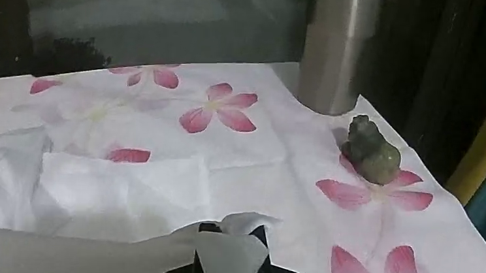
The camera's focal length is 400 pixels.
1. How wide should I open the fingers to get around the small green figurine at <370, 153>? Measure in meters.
About 0.039 m
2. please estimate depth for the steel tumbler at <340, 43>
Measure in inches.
About 15.1 in
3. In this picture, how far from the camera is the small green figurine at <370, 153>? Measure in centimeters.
About 33.8 cm
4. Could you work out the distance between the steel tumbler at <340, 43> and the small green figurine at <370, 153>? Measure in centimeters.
About 11.8 cm
